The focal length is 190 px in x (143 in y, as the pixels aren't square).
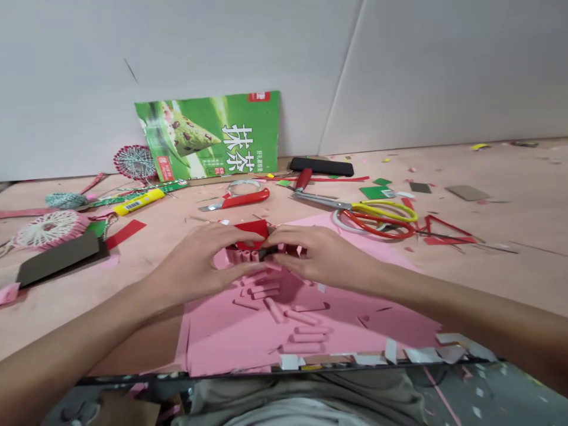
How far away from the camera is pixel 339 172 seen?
0.536 metres

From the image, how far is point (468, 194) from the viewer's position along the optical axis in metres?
0.492

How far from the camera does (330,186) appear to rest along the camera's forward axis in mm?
493

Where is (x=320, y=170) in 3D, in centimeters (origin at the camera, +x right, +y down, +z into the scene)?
(9.5, -15.3, 53.7)

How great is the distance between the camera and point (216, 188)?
46.1 cm

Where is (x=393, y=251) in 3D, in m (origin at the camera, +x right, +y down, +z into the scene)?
(0.182, 0.086, 0.357)

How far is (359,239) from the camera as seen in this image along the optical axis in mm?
362

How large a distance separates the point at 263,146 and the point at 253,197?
0.184 metres

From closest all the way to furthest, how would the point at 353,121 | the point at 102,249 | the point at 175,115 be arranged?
the point at 102,249 < the point at 175,115 < the point at 353,121

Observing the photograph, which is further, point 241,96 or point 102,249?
point 241,96

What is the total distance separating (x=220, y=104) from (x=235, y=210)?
32.0cm

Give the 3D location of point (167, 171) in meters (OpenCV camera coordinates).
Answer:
(-0.314, -0.148, 0.457)

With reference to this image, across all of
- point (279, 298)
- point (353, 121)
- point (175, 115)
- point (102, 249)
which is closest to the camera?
point (279, 298)

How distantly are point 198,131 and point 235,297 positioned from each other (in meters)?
0.474

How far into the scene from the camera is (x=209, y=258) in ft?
0.613

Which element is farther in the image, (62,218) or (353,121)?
(353,121)

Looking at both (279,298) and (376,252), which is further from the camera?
(376,252)

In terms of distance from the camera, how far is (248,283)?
0.887ft

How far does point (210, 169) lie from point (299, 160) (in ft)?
0.853

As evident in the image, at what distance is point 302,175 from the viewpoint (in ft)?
1.614

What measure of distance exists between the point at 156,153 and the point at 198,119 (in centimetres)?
15.4

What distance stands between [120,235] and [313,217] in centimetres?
39.9

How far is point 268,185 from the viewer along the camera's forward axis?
479 mm
